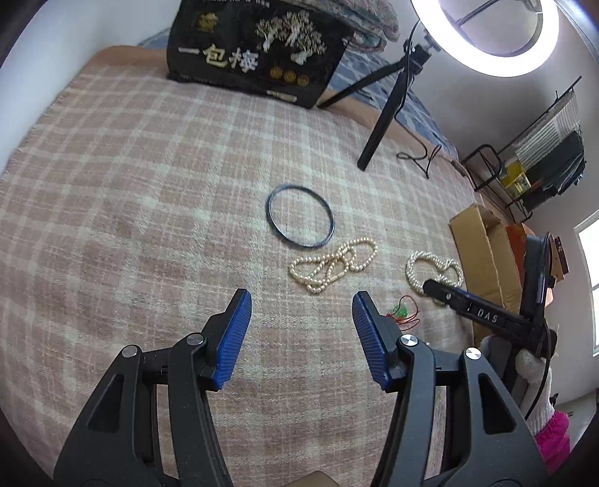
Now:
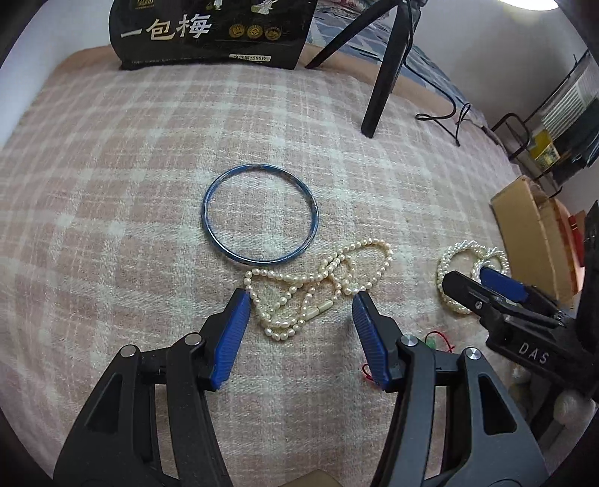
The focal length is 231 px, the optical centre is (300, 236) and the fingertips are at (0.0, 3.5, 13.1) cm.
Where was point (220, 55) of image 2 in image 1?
[259, 89]
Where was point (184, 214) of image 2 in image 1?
[255, 211]
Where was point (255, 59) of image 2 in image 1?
[285, 98]
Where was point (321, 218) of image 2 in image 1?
[335, 223]
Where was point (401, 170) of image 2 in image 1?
[383, 196]
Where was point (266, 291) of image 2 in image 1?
[307, 263]
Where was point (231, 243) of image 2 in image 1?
[286, 232]
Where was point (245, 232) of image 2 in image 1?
[293, 226]
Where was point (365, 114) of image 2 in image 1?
[362, 153]
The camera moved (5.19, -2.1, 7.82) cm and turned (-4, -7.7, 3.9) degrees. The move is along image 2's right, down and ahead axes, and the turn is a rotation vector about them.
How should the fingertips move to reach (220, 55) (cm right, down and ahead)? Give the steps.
In image 1: (259, 89)
Lens distortion: too large to triangulate
Depth ≈ 18.4 cm
Right of the camera ≈ -8.7 cm
Down from the camera ≈ -19.8 cm
From the fingertips = (right, down, depth) − fingertips = (-8.7, -19.8, 18.4) − (0.0, 3.5, 13.1) = (-8.7, -23.3, 5.3) cm
Would the fingertips close on that exact spot? no
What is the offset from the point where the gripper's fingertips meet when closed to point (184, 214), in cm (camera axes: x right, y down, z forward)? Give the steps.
In image 1: (255, 211)
Lens distortion: too large to triangulate
Depth ≈ 12.1 cm
Right of the camera ≈ -6.7 cm
Down from the camera ≈ -1.2 cm
From the fingertips = (right, down, depth) − fingertips = (-6.7, -1.2, 12.1) − (0.0, 3.5, 13.1) = (-6.7, -4.7, -1.0) cm
Would the fingertips close on that exact spot? no
